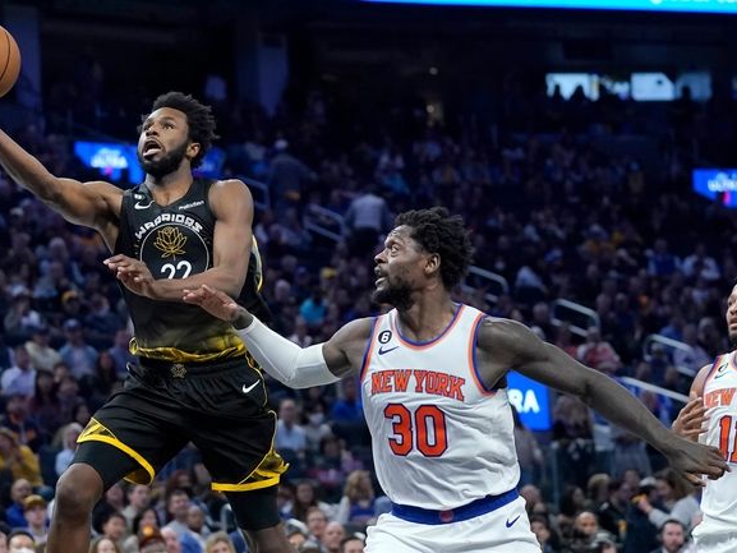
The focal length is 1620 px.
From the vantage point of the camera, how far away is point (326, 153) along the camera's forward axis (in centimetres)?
2629

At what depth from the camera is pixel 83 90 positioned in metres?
25.6

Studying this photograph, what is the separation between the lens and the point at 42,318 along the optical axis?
54.7ft

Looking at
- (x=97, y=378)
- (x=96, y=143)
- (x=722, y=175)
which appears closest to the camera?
(x=97, y=378)

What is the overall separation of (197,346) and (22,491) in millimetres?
5793

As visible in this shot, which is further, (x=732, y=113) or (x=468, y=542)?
(x=732, y=113)

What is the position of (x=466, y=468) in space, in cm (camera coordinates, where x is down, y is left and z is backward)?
(80, -41, -675)

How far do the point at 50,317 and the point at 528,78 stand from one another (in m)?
18.9

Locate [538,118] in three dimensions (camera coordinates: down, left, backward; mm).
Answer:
(-2948, -3162, -30199)

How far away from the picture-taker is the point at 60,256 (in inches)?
708

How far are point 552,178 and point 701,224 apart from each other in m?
2.69

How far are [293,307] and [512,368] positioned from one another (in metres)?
12.0

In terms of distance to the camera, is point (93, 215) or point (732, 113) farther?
point (732, 113)

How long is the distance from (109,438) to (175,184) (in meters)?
1.23

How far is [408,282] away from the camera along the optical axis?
22.7ft

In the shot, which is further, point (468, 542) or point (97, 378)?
point (97, 378)

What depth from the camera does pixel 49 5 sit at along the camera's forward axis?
91.5ft

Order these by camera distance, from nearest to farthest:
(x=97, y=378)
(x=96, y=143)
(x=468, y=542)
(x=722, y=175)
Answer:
1. (x=468, y=542)
2. (x=97, y=378)
3. (x=96, y=143)
4. (x=722, y=175)

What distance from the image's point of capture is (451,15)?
27325 millimetres

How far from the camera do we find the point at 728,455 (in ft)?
27.4

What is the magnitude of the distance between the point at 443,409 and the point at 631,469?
9.46m

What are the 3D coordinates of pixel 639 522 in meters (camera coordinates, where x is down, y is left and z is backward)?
(2.09, -2.30, -13.79)

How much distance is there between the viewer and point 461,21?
2899 cm
